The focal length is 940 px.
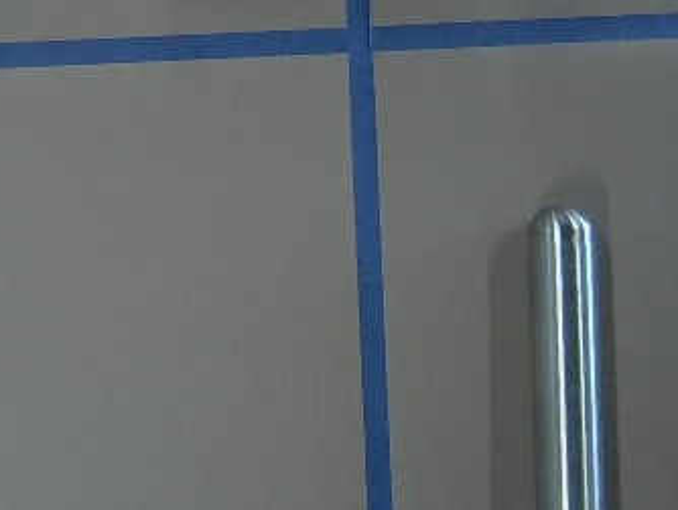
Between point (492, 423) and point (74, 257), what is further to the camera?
point (492, 423)

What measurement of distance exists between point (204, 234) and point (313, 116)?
63mm

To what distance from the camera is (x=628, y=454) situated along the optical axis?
39.2 cm

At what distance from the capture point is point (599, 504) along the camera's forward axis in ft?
1.232

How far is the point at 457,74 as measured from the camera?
0.371 m

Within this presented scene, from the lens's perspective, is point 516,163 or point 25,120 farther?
point 516,163

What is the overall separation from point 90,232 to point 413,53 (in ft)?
0.471

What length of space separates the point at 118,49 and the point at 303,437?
16.8 centimetres

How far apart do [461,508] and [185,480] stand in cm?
10.9

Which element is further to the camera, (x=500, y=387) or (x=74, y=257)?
(x=500, y=387)

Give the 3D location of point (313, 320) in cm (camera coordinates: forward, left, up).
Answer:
(37.2, 1.0, -2.5)

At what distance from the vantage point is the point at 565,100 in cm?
37.7

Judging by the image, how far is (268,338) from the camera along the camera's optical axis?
1.217ft

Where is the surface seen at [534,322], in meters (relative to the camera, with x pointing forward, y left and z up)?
(0.374, -0.074, -0.025)

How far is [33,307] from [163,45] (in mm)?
114

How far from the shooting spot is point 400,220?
373 millimetres

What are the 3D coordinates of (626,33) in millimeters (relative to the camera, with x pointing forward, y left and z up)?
(378, -111, 86)

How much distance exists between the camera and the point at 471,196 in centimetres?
37.6

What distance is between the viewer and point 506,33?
37.2 cm

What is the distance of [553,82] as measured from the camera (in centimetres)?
37.6

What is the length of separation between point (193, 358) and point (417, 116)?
5.05 inches
